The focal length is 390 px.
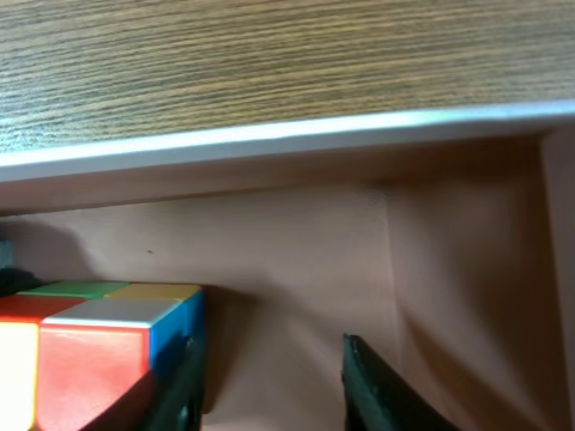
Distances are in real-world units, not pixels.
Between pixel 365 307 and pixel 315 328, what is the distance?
0.019 metres

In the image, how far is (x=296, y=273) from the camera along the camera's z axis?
0.134 m

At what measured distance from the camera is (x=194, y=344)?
0.085 metres

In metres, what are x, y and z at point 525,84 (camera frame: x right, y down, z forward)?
(0.085, -0.047, 0.140)

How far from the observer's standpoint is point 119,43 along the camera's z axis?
0.134 m

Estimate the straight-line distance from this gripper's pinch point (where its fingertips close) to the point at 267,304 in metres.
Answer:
0.039

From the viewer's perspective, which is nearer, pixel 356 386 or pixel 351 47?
pixel 356 386

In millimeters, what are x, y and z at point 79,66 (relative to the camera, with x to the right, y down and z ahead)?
(-73, -52, 134)

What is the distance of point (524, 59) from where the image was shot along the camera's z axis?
140 millimetres

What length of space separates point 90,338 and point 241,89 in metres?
0.093

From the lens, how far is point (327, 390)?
13.4cm

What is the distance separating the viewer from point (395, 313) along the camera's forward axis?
13.5 centimetres

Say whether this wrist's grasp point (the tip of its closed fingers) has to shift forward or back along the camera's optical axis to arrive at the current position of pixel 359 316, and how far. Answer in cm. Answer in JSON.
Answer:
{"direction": "forward", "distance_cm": 4.0}

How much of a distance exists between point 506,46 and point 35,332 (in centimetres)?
16.8

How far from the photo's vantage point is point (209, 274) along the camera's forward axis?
13.3 centimetres

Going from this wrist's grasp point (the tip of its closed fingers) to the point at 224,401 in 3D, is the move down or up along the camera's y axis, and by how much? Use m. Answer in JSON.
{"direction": "down", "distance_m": 0.031}

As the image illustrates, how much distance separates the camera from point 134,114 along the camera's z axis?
0.134 m

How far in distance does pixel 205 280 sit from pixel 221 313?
0.012m

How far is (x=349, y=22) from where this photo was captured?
5.42 inches

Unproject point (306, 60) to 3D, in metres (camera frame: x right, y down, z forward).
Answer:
(0.006, -0.055, 0.137)

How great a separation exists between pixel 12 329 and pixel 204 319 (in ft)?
0.191

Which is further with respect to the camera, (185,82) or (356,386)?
(185,82)

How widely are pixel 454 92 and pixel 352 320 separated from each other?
8.8 cm

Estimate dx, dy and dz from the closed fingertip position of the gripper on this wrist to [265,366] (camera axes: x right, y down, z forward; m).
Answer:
(-0.004, 0.018, 0.039)
